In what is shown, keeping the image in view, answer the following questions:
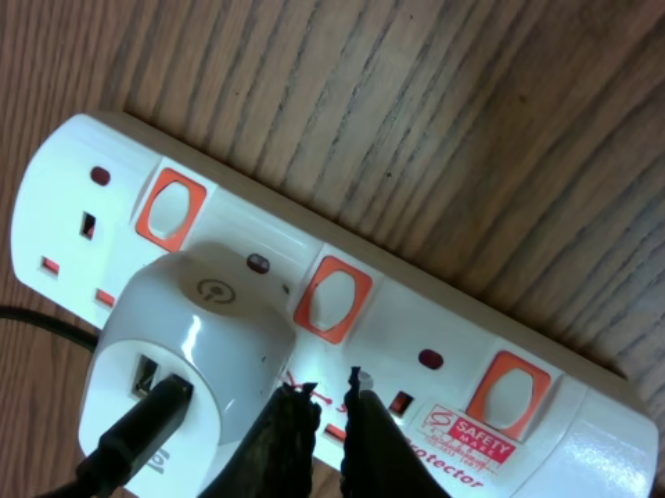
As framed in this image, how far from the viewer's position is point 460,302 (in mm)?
130

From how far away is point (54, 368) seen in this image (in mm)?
202

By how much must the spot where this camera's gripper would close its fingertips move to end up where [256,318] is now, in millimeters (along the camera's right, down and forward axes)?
(-18, -18, 12)

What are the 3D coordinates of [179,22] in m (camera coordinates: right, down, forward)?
(-0.047, -0.069, 0.137)

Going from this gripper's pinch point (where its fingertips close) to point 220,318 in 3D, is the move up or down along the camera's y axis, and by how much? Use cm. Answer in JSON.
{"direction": "up", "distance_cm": 1.9}

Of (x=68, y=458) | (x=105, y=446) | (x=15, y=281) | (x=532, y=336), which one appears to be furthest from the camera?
(x=68, y=458)

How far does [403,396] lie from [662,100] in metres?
0.104

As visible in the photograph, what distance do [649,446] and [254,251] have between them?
0.117 metres

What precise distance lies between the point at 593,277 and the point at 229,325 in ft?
0.337

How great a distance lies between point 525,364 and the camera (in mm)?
120

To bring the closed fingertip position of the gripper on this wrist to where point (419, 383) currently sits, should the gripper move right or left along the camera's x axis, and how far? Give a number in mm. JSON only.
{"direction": "right", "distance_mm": 24}

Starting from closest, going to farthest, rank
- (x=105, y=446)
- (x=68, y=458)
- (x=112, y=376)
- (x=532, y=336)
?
(x=105, y=446) < (x=112, y=376) < (x=532, y=336) < (x=68, y=458)

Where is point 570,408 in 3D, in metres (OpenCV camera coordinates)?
(0.063, 0.043, 0.119)

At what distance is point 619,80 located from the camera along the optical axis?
0.112 m

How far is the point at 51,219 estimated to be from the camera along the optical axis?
14.0 cm

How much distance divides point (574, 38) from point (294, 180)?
85 mm

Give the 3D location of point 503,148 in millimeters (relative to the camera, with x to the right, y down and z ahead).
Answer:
(48, -28, 124)

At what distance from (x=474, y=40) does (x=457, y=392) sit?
0.095 metres

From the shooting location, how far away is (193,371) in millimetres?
101

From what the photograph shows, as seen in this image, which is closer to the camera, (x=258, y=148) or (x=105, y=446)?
(x=105, y=446)

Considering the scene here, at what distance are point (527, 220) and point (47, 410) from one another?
0.225 metres

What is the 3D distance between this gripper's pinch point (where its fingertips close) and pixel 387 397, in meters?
0.039

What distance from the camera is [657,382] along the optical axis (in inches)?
5.25

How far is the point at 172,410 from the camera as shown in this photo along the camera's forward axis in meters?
0.098

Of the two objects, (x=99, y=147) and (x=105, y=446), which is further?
(x=99, y=147)

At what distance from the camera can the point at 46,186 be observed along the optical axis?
0.448 feet
